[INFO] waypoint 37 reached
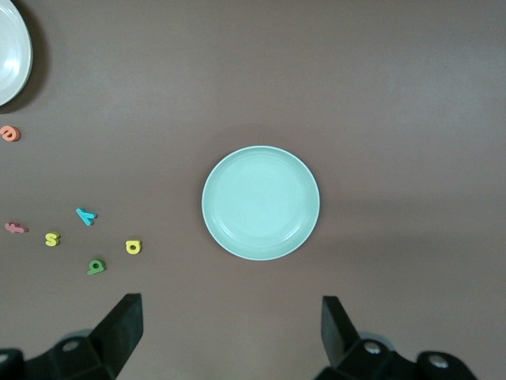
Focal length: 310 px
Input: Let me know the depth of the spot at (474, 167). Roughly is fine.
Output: 53 cm.
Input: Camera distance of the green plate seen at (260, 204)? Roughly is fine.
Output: 54 cm.
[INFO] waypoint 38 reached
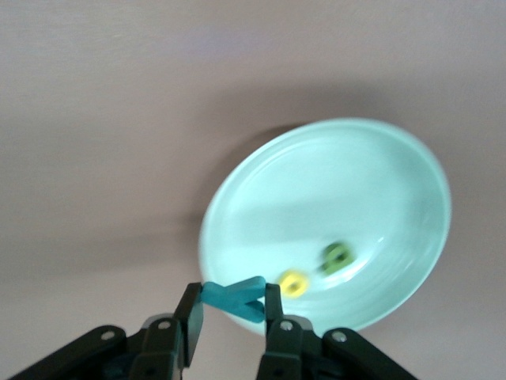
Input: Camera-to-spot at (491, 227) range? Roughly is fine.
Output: 28 cm.
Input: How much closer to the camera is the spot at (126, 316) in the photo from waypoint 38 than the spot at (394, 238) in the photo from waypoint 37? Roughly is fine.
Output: 28 cm.
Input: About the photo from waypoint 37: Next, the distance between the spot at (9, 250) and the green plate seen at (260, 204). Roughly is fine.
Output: 47 cm.
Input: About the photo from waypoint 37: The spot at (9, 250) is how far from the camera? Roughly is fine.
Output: 56 cm.
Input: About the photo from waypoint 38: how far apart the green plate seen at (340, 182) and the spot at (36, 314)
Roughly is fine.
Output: 28 cm.
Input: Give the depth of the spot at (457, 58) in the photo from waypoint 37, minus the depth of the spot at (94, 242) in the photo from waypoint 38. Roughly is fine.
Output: 25 cm.
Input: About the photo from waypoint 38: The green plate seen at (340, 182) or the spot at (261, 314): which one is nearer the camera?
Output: The spot at (261, 314).
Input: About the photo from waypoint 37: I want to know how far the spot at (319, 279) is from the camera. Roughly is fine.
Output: 57 cm.
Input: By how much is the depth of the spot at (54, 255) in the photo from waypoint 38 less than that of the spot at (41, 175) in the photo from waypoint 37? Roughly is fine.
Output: 29 cm.
